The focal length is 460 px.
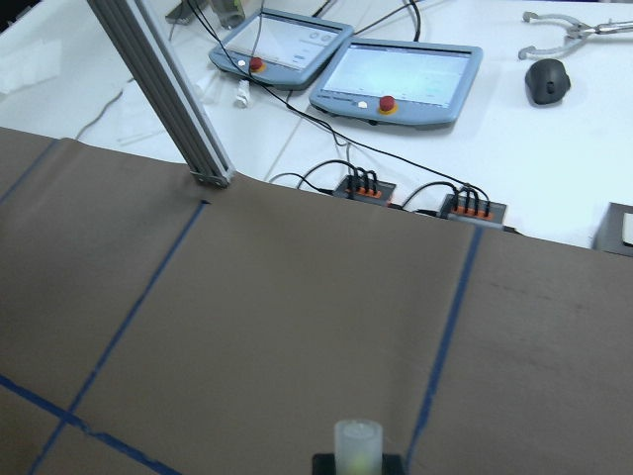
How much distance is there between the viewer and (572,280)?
1.737 ft

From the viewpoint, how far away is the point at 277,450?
1.620ft

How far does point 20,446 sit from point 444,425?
0.517 meters

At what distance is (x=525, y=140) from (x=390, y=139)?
0.720 ft

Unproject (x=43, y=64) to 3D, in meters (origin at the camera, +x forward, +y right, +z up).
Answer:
(1.264, -0.762, 0.475)

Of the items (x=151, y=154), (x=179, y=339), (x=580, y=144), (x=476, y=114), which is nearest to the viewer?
(x=179, y=339)

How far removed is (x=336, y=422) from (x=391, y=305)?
0.152m

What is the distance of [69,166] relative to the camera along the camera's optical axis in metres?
0.912

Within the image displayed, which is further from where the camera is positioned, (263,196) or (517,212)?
(263,196)

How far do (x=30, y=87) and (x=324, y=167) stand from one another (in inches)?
36.13

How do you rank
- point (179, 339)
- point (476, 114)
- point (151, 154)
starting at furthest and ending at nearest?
point (151, 154), point (476, 114), point (179, 339)

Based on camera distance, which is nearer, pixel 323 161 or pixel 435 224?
pixel 435 224

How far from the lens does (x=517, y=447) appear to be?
17.41 inches

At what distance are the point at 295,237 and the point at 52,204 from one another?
1.644 ft

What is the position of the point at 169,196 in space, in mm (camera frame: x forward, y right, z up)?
(785, -254, 68)

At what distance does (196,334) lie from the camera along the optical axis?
605mm

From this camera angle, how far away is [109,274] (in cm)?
71.0

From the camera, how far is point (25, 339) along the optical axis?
672 millimetres

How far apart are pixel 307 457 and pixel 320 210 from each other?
0.342 metres

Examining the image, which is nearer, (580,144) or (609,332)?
(609,332)

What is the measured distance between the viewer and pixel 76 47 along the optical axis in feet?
4.175

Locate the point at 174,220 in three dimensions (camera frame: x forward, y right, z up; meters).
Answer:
(0.745, -0.233, 0.026)

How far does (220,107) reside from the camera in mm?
946
